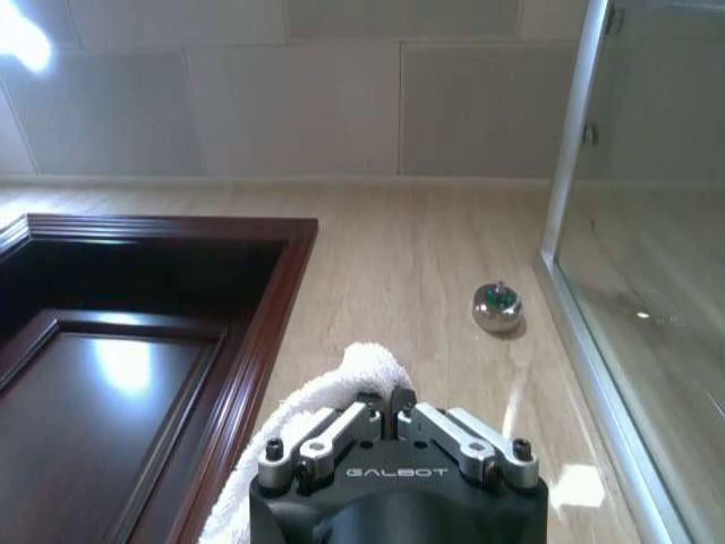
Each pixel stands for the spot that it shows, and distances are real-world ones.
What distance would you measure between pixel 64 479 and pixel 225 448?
0.34 meters

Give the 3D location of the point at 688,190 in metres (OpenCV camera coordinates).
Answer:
(0.376, -0.078, 0.421)

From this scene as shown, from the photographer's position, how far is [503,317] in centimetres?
63.3

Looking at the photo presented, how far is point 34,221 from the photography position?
0.95m

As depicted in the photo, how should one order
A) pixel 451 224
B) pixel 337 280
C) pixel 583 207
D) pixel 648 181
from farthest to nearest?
1. pixel 451 224
2. pixel 337 280
3. pixel 583 207
4. pixel 648 181

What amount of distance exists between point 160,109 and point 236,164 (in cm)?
23.7

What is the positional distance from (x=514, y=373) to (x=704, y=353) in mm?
231

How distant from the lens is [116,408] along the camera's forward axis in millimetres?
693

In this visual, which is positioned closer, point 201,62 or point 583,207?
point 583,207

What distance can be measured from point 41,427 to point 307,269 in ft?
1.77

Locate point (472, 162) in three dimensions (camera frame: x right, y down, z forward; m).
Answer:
(0.292, -0.239, 0.989)

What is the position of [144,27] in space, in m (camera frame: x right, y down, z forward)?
(-0.586, -0.501, 0.958)

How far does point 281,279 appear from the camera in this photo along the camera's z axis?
75.4cm

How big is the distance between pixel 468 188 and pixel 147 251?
0.83 meters

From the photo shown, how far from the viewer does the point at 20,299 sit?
2.940 ft

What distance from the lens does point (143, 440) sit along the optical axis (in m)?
0.64

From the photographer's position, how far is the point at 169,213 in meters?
0.99

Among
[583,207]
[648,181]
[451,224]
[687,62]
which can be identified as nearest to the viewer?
[687,62]

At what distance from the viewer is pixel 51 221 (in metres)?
0.95

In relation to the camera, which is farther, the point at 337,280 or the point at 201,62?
the point at 201,62

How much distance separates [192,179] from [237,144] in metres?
0.18

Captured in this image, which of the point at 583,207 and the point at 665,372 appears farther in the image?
the point at 583,207

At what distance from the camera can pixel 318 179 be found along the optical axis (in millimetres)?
1064
